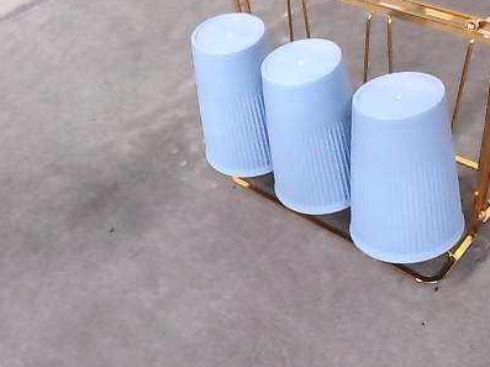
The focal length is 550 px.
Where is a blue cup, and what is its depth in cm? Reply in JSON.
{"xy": [231, 47], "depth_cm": 40.1}
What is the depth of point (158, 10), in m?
0.753
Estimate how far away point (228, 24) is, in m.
0.421
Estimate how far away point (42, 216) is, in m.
0.552
